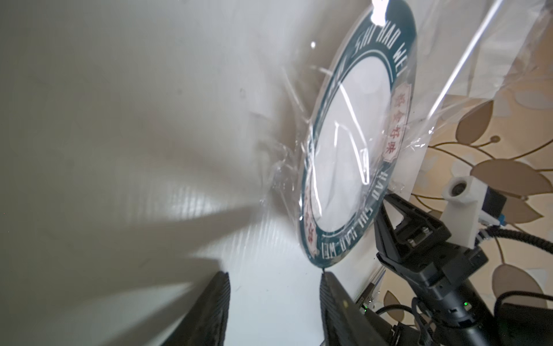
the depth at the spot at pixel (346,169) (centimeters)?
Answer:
Close to 14.6 centimeters.
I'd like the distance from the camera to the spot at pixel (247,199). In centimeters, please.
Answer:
Depth: 9.4 centimeters.
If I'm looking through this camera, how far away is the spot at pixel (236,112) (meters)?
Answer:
0.073 meters, roughly.
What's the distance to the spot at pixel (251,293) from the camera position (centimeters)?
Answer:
I'd say 11.9 centimeters.
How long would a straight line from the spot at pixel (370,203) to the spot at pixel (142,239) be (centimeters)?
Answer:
Somewhere around 20.4 centimeters.
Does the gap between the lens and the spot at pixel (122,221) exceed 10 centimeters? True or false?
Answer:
false
